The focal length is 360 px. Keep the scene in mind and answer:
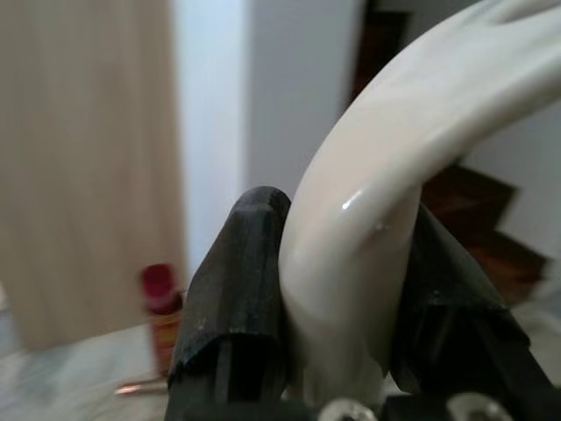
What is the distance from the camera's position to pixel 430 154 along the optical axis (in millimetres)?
65

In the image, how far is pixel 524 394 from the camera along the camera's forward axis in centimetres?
6.2

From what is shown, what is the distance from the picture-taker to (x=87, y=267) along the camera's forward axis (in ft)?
2.987

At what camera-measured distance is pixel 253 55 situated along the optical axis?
40.9 centimetres

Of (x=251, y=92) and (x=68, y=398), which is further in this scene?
(x=68, y=398)

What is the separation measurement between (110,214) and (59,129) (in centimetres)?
22.1

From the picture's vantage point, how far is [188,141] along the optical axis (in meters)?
0.788

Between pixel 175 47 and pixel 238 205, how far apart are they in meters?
0.817

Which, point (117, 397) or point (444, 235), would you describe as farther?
point (117, 397)

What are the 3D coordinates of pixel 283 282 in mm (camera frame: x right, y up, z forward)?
(1, -13, 59)

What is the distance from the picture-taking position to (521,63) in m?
0.060

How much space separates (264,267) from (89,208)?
90.9cm

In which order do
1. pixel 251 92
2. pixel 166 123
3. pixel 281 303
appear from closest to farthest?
pixel 281 303, pixel 251 92, pixel 166 123

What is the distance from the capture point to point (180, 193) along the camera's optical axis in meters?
0.915

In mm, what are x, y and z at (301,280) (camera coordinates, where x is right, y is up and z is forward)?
(3, -12, 57)

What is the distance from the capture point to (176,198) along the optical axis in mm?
922

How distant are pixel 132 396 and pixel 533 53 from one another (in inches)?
40.77

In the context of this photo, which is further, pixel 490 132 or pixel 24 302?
pixel 24 302

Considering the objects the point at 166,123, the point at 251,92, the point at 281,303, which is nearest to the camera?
the point at 281,303

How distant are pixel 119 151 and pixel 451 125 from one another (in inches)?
34.33

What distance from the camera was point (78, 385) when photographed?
0.887 metres

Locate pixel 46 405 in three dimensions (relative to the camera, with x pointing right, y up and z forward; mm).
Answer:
(-549, -464, 836)
